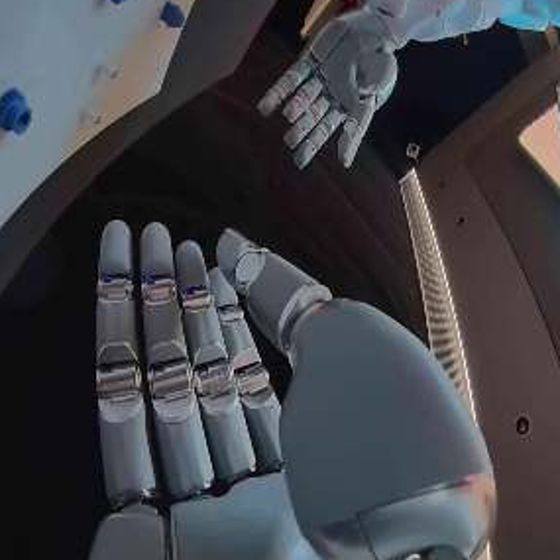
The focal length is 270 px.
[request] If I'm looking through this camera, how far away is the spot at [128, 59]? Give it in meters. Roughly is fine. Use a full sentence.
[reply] In this image, the depth of the spot at [128, 59] is roughly 0.23 m.
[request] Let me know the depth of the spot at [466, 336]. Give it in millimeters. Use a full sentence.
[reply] Seen from the camera, the spot at [466, 336] lies at a depth of 1427 mm.
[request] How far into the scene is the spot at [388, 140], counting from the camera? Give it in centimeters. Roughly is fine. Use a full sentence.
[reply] The estimated depth of the spot at [388, 140] from the camera is 274 cm.
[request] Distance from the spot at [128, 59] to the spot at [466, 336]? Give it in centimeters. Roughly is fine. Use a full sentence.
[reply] As the crow flies, the spot at [466, 336] to the spot at [128, 59] is 188 cm.
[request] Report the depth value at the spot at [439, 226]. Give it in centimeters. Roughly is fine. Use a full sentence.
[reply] The spot at [439, 226] has a depth from the camera of 202 cm.
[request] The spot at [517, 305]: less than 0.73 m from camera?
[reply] no
